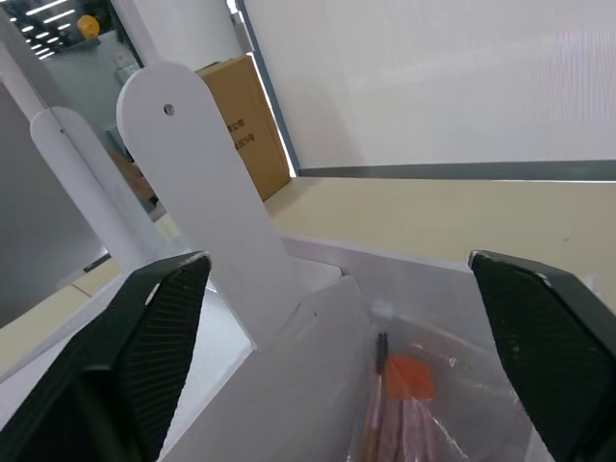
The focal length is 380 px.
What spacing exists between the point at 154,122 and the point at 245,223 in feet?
0.179

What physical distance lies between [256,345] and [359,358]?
0.082 meters

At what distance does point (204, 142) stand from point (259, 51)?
2.299 ft

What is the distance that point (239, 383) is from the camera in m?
0.168

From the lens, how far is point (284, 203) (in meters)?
0.709

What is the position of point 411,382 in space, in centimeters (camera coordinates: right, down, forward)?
(5.8, 8.6, 21.2)

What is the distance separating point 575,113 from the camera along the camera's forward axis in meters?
0.461

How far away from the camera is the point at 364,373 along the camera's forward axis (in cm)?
23.1

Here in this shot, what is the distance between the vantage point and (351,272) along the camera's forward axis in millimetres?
214

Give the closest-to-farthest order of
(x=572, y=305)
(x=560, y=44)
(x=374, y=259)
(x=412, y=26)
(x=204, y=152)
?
(x=572, y=305), (x=204, y=152), (x=374, y=259), (x=560, y=44), (x=412, y=26)

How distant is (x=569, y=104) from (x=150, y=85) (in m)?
0.511

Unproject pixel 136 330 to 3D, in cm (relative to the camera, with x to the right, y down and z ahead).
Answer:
(-2.9, 1.7, 6.3)

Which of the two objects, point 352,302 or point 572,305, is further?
point 352,302

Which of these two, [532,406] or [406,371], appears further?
[406,371]

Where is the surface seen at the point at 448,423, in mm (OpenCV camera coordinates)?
(77, 106, 206)

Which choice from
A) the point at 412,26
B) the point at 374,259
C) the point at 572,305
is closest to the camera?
the point at 572,305

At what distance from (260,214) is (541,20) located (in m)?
0.462

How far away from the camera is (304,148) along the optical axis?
797mm

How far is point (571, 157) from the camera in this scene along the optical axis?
48.6cm

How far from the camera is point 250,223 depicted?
0.544 feet

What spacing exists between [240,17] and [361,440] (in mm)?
779

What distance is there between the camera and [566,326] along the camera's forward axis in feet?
0.215

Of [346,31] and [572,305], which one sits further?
[346,31]
